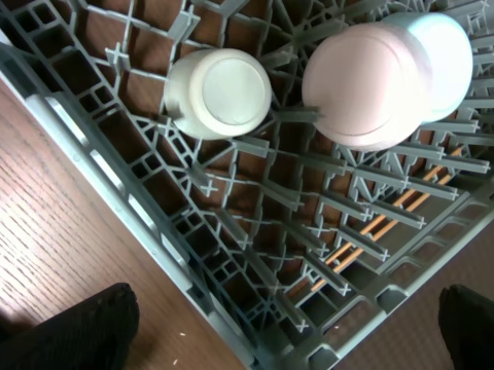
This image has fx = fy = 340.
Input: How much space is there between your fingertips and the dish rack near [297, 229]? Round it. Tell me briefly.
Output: That's about 27 cm.
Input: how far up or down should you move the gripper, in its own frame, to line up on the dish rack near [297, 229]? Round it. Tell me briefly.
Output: You'd move 13 cm down.
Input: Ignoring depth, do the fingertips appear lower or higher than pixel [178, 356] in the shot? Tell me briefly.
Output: In the shot, the fingertips appear higher than pixel [178, 356].
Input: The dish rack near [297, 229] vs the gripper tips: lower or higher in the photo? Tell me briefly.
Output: In the photo, the dish rack near [297, 229] appears higher than the gripper tips.
